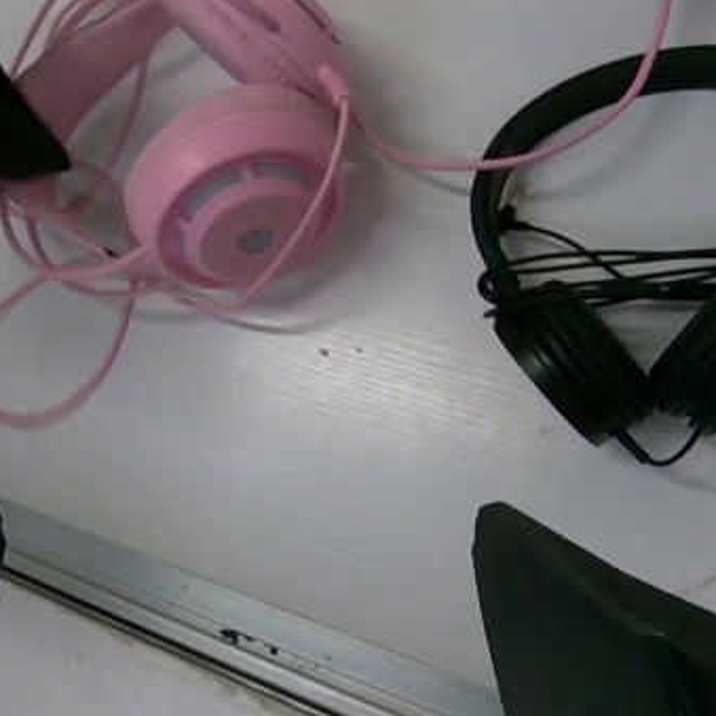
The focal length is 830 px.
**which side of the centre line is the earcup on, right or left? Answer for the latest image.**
left

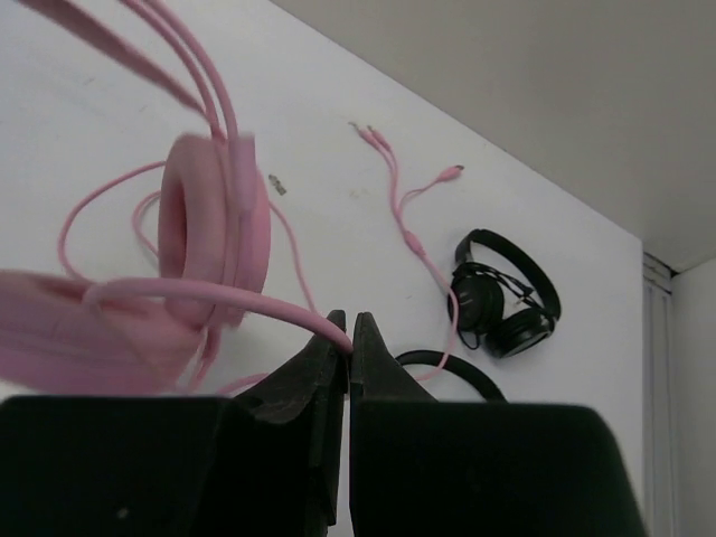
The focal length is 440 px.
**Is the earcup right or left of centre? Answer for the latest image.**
right

